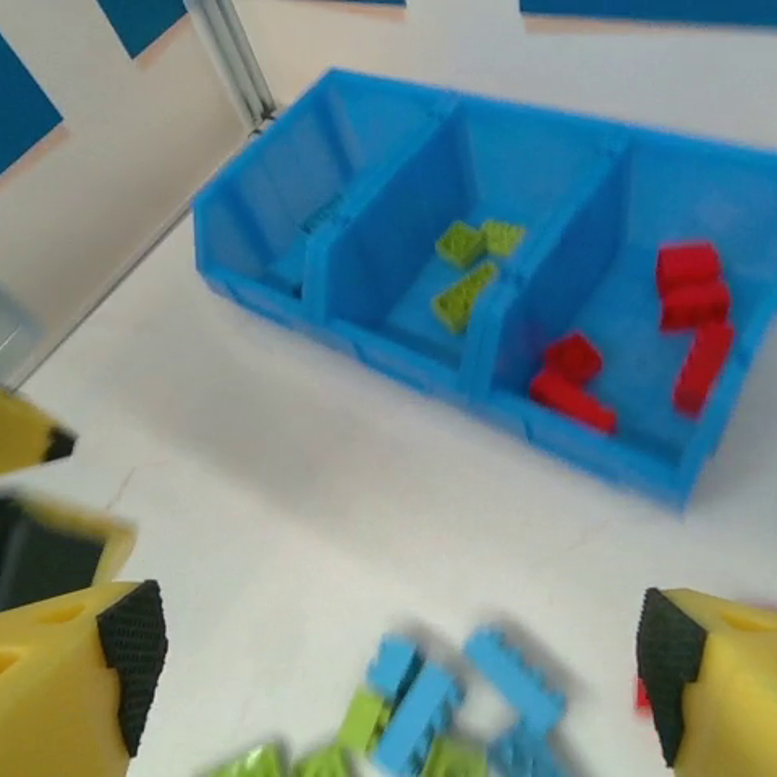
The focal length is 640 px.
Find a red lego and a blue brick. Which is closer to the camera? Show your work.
Red lego: at (711, 347), depth ≈ 44.5 cm
Blue brick: at (538, 704), depth ≈ 35.0 cm
Comparison: 35.0 < 44.5
Closer to the camera: blue brick
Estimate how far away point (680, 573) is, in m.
0.399
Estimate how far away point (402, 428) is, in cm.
50.8
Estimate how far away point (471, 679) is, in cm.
39.4
